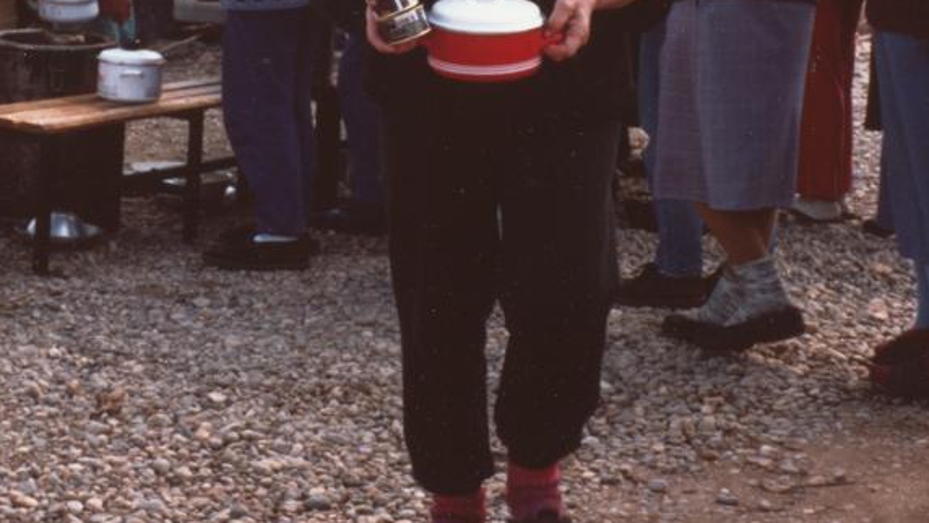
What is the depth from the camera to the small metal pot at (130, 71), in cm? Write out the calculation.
Edges: (97, 75), (163, 75)
Physical size across the line of sight ≈ 21.7 cm
Size in the image = 163 − 97 = 66 px
Focal length ≈ 1970 px
Distance from the camera = focal length × physical size / size in the image = 1970 × 21.7 / 66 = 647.7 cm
